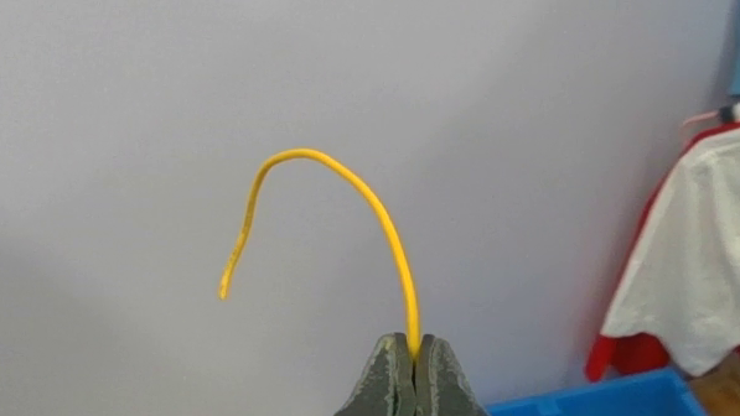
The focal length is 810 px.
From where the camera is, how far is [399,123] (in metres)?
0.723

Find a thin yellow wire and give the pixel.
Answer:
(361, 186)

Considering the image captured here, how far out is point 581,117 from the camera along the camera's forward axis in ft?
2.531

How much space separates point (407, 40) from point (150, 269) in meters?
0.301

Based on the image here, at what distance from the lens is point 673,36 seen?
0.757 m

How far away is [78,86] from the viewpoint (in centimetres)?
63.7

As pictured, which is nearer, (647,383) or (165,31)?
(165,31)

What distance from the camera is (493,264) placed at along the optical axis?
0.826 metres

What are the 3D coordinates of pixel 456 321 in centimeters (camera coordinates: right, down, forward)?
(9.4, 12.1, 84.8)

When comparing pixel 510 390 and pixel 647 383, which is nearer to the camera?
pixel 647 383

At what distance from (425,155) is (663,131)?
0.839 ft

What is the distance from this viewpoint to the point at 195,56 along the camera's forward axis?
2.133 feet

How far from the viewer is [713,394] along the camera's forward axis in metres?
0.968

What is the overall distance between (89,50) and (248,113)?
0.425 ft

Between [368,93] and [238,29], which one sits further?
[368,93]

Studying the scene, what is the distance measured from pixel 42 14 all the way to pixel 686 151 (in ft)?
1.833

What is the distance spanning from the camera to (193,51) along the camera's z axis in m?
0.648

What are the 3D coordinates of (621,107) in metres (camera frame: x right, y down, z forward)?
(0.247, -0.098, 0.778)
